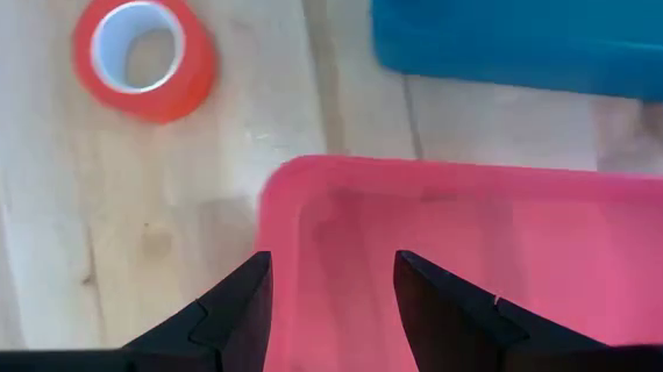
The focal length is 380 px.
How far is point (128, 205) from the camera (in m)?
0.203
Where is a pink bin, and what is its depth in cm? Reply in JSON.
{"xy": [560, 237], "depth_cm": 19.0}
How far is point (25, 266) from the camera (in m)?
0.208
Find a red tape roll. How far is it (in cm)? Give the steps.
Pixel: (115, 21)
Endpoints: (75, 61), (214, 61)
Apparent span = 214 - 75 = 139 px
Real span ≈ 6.5 cm
Depth = focal length · real span / apparent span = 380 · 6.5 / 139 = 17.8 cm
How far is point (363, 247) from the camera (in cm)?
19.6
